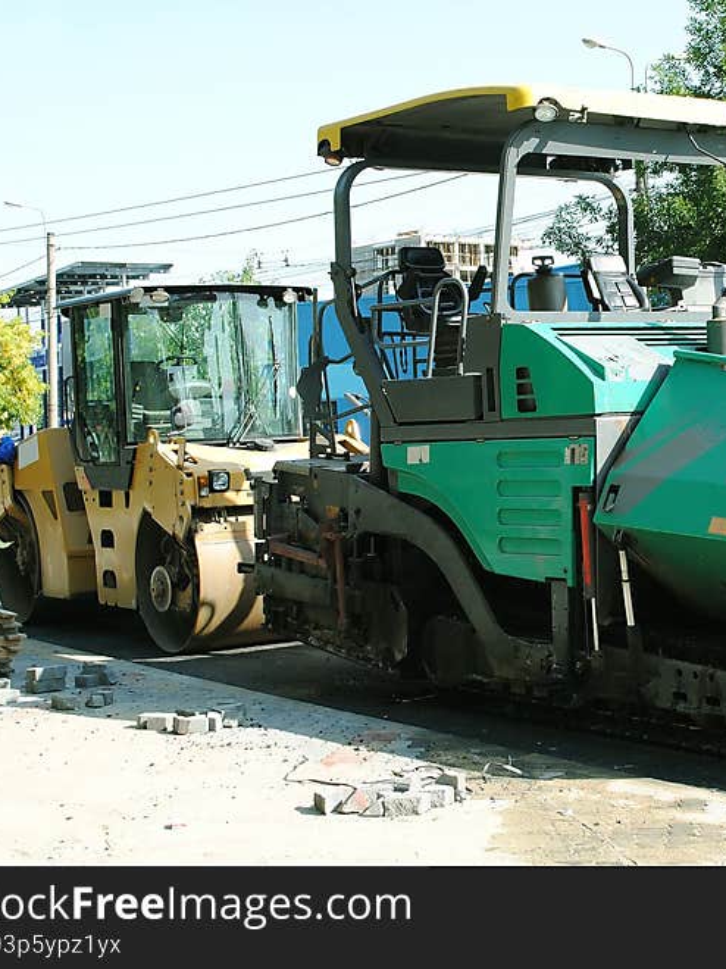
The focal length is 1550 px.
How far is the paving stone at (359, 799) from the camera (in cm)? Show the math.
Endpoints: (343, 814), (371, 787)
Real size ~ 14.9 cm
Size in pixels = sqrt((371 - 343)**2 + (814 - 787)**2) = 39 px
Distance = focal length * real size / size in pixels = 1550 * 14.9 / 39 = 592.2 cm
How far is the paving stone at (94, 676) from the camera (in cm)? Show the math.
Endpoints: (74, 678), (113, 675)
Real size ~ 23.1 cm
Size in pixels = sqrt((113 - 74)**2 + (678 - 675)**2) = 39 px
Distance = focal length * real size / size in pixels = 1550 * 23.1 / 39 = 918.1 cm
